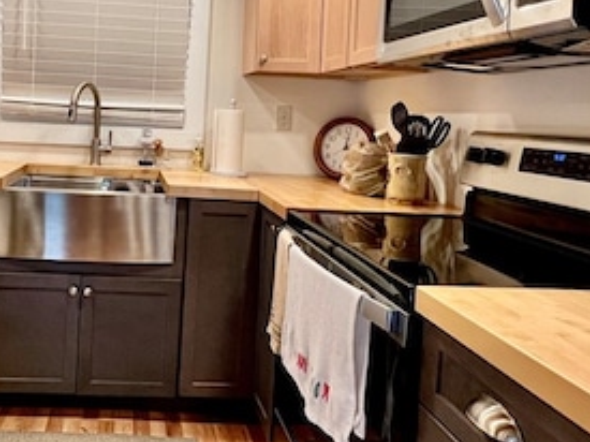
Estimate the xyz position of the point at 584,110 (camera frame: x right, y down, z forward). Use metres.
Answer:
(0.67, -0.28, 1.65)

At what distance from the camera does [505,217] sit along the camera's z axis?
1.81 metres

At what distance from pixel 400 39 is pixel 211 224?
97 centimetres

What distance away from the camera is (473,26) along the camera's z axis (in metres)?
1.41

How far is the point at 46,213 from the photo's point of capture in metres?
2.19

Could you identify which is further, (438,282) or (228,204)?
(228,204)

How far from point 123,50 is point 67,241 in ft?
3.31

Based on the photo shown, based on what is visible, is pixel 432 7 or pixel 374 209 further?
pixel 374 209

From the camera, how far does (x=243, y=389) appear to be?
248 cm

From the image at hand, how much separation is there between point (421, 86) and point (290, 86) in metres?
0.71

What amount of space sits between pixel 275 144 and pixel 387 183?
85cm

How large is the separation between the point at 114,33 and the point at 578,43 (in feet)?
6.60

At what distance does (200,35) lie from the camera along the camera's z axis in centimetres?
283

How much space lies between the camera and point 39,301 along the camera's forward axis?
225cm

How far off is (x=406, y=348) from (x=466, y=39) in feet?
2.35

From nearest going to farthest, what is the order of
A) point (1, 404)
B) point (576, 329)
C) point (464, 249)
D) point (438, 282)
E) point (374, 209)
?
point (576, 329) → point (438, 282) → point (464, 249) → point (374, 209) → point (1, 404)

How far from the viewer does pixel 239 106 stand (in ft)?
9.61

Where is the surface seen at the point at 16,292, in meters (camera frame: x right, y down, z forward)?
(-1.05, 0.27, 2.22)

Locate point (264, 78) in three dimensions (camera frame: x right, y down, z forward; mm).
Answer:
(-153, -686, 2927)

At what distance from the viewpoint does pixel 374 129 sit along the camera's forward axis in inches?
115

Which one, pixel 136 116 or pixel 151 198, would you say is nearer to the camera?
pixel 151 198

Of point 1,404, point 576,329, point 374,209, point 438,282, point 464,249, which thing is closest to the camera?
point 576,329

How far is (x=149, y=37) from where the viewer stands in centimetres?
275
